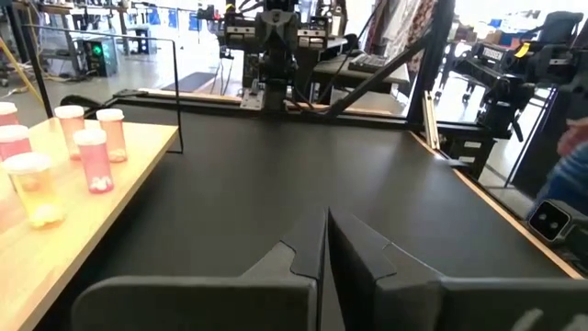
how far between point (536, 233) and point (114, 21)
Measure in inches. Approximately 191.2 inches
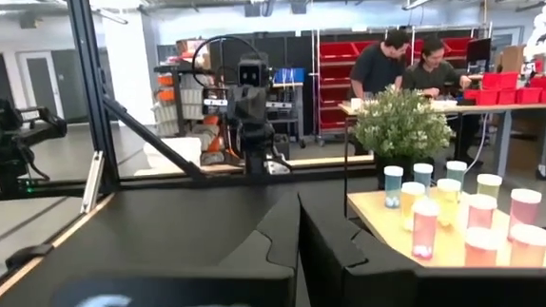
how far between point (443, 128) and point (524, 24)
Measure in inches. Approximately 219.8 inches
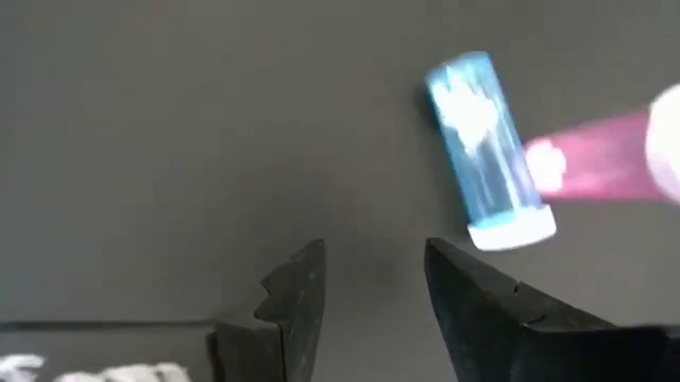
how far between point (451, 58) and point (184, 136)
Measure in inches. Approximately 4.2 inches
